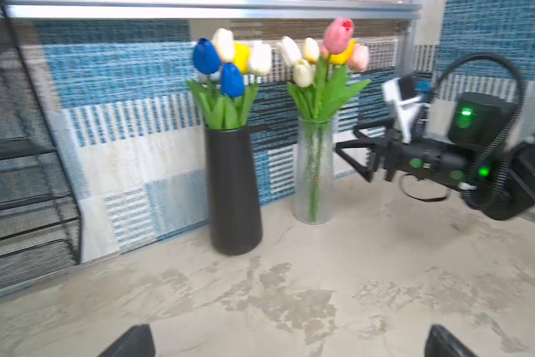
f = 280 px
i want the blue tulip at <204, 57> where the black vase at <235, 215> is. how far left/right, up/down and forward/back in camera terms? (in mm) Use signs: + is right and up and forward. (19, -203, 114)
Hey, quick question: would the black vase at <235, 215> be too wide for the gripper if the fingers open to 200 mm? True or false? false
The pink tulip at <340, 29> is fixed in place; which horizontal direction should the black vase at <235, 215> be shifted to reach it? right
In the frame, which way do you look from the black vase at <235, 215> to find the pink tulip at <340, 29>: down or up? up
